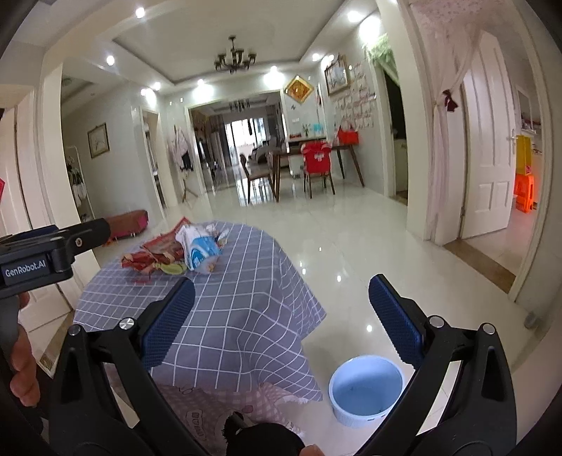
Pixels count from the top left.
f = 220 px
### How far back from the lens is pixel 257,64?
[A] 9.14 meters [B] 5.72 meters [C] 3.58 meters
[C]

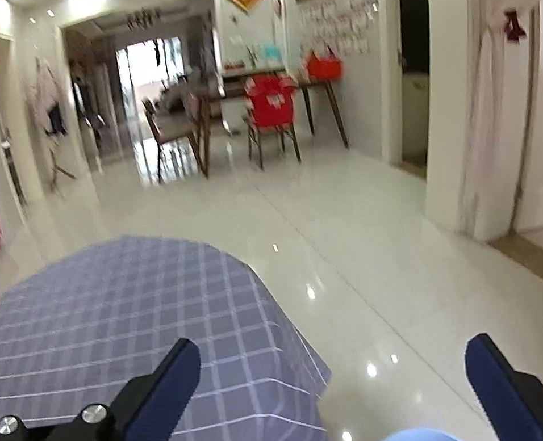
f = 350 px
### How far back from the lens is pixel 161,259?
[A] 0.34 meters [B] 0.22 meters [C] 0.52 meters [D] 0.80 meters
[C]

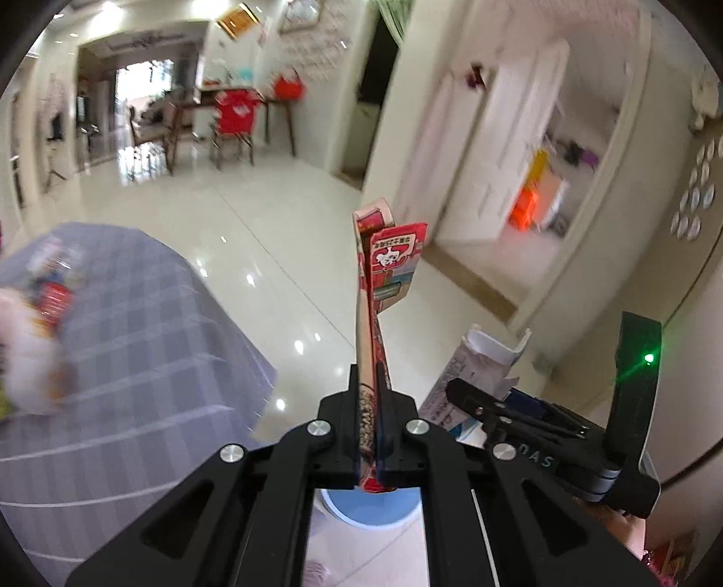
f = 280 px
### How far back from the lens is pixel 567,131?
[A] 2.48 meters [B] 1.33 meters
[A]

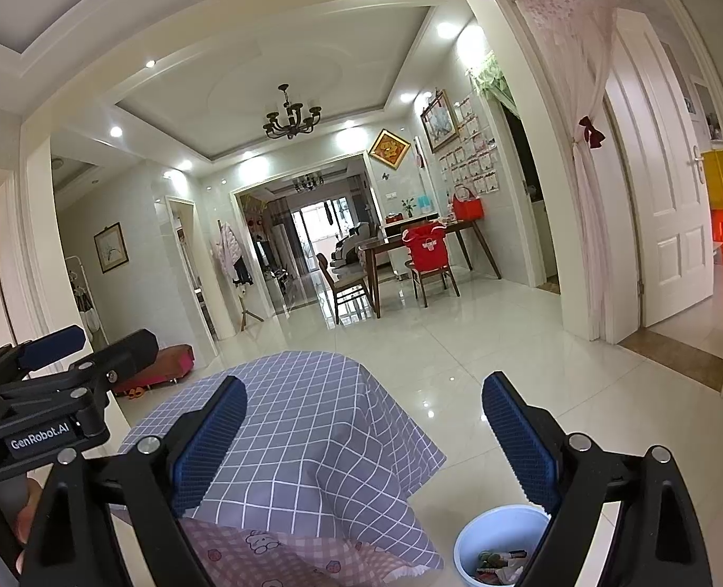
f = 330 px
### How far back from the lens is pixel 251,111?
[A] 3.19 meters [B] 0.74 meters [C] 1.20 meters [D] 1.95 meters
[A]

